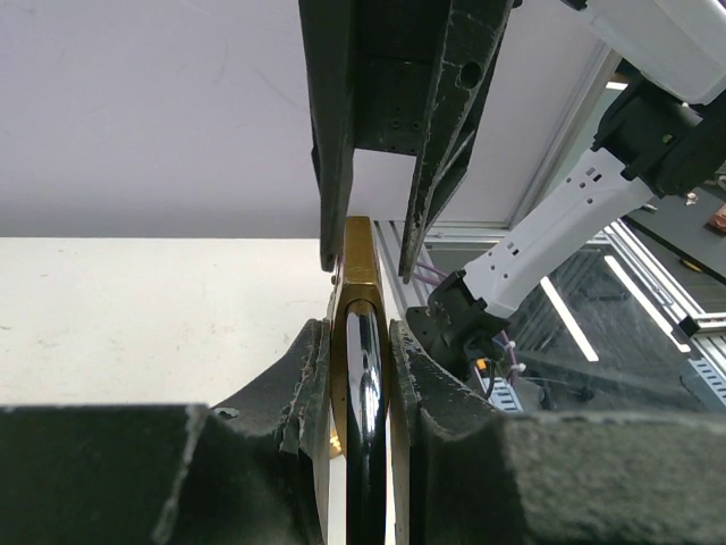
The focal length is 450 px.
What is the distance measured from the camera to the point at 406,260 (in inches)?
7.00

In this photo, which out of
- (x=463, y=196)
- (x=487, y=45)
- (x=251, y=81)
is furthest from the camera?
(x=463, y=196)

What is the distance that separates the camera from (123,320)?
56.1cm

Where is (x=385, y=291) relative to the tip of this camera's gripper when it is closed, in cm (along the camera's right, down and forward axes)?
(3.3, 0.4, 53.5)

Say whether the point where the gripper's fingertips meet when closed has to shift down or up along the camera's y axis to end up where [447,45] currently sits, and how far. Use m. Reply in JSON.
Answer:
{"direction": "up", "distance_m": 0.099}

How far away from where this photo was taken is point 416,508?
0.218ft

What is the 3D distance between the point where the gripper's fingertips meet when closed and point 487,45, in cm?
10.8

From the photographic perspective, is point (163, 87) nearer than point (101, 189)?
Yes

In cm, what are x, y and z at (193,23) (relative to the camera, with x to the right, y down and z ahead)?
(-20.1, -30.0, 52.1)

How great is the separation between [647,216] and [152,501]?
120.8 centimetres

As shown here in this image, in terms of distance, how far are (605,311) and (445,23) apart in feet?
2.352

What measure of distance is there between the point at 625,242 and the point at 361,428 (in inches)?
38.86

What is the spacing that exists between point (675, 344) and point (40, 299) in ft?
3.091

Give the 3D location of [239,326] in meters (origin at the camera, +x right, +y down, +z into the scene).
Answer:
(-0.164, 0.065, 0.589)

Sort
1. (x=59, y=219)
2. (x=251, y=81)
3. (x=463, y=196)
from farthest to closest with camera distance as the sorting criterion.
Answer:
1. (x=463, y=196)
2. (x=59, y=219)
3. (x=251, y=81)

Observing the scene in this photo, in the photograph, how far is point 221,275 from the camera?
64.6cm

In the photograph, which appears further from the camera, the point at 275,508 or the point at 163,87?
the point at 163,87

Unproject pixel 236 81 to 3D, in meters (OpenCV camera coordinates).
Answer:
(-0.166, -0.256, 0.578)

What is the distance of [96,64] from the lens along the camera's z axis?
0.532 meters

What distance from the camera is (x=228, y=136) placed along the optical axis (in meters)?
0.630

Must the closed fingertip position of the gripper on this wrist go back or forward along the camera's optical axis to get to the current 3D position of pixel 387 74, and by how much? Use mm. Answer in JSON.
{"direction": "forward", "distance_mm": 42}

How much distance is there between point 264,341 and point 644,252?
78.3 cm

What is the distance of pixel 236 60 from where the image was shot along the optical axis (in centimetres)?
56.1

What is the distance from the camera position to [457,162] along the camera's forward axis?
215mm

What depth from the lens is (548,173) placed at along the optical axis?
777mm

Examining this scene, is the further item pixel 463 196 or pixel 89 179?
pixel 463 196

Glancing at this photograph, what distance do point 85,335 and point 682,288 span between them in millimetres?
986
